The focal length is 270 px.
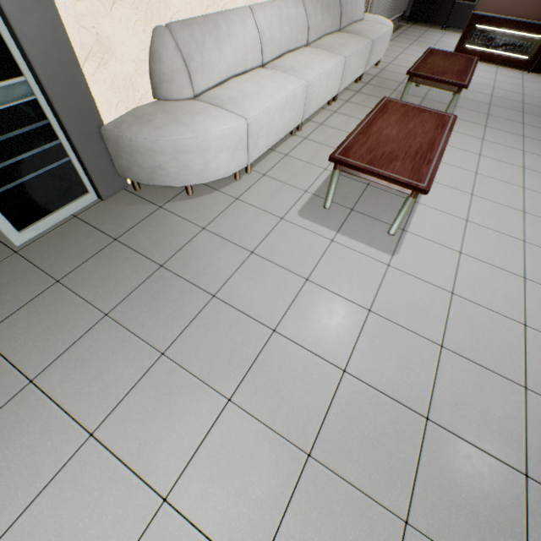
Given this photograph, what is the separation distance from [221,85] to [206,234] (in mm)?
1617

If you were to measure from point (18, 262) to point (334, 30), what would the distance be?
5.32m

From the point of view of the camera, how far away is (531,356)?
179 cm

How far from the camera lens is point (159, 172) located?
90.7 inches

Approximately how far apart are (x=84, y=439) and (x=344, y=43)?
5.35 m

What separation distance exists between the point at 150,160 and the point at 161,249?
29.4 inches

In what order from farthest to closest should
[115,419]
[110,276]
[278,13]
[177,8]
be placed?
[278,13] → [177,8] → [110,276] → [115,419]

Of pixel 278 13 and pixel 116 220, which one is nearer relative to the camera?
pixel 116 220

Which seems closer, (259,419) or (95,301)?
(259,419)

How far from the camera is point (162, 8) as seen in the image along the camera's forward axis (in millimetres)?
2219

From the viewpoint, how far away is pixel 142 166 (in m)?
2.27

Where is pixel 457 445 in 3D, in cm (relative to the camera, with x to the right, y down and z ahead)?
(100, 94, 145)

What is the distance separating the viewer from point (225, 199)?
2605 millimetres

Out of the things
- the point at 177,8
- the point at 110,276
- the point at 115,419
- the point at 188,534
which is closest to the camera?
the point at 188,534

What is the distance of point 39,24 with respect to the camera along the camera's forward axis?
1620mm

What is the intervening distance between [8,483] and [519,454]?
2.55 meters

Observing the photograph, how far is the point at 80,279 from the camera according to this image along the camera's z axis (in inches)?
77.0

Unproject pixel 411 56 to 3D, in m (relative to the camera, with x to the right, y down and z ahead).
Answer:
(3.18, -4.85, 6.12)

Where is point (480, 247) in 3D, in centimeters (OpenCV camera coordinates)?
(187, -21, 241)

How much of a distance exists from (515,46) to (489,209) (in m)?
5.78

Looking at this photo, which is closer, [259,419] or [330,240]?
[259,419]

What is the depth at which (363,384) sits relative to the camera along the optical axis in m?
1.62

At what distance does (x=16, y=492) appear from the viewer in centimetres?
123
